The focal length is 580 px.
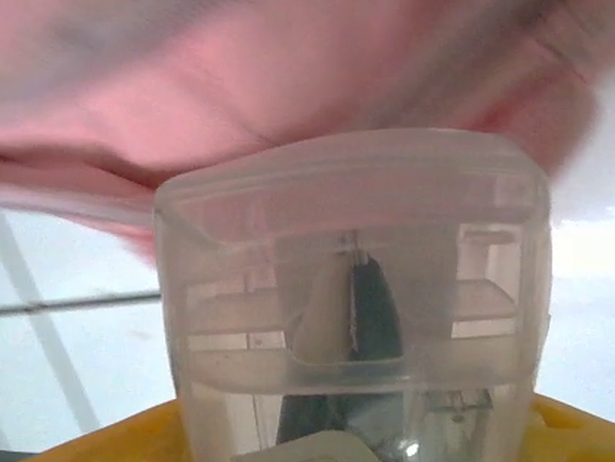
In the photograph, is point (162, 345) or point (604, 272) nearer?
point (604, 272)

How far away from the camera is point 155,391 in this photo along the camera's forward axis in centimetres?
29.5

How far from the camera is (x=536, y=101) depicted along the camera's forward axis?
16.8cm

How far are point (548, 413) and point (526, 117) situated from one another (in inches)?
4.42

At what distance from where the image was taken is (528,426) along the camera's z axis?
0.254ft

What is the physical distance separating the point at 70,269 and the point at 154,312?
0.050 meters

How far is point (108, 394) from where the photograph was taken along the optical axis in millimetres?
313

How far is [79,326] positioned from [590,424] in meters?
0.275

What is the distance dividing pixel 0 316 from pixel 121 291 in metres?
0.099

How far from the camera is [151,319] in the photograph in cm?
27.7

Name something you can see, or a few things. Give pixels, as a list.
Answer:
- clear container (354, 300)

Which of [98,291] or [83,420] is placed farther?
[83,420]

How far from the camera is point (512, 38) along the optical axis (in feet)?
0.532

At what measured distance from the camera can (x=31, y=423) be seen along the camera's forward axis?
358 millimetres

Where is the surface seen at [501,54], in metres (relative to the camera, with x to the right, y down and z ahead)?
(0.057, -0.052, 0.165)

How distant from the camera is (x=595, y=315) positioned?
0.605ft

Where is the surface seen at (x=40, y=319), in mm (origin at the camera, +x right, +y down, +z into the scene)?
(-142, 47, 315)

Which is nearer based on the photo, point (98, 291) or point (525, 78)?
point (525, 78)
